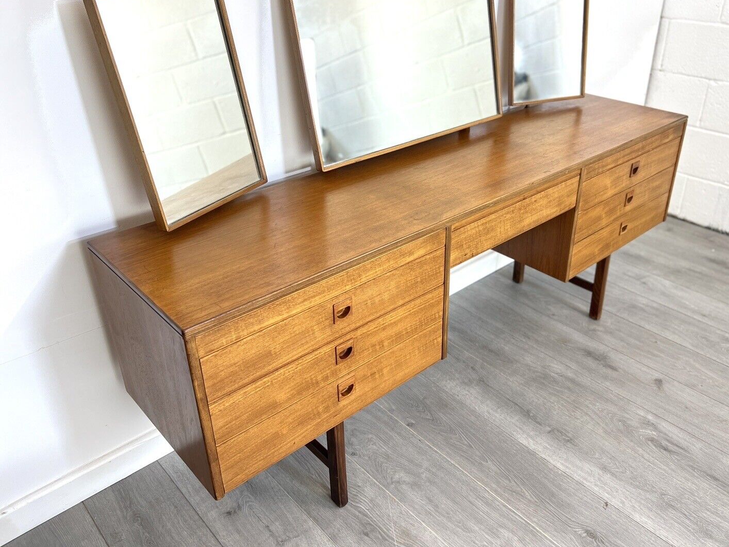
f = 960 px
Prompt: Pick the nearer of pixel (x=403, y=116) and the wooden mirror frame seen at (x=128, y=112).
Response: That's the wooden mirror frame seen at (x=128, y=112).

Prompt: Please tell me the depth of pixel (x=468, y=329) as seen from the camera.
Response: Pixel (x=468, y=329) sits about 316.0 centimeters away.

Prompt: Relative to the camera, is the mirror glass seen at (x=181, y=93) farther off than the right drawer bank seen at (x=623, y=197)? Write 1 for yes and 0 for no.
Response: 0

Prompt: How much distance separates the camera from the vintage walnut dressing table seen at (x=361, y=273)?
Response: Roughly 210.6 centimeters.

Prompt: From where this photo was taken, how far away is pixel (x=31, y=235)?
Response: Roughly 213.0 centimeters from the viewpoint.

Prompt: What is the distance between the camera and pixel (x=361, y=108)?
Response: About 252.6 centimeters from the camera.

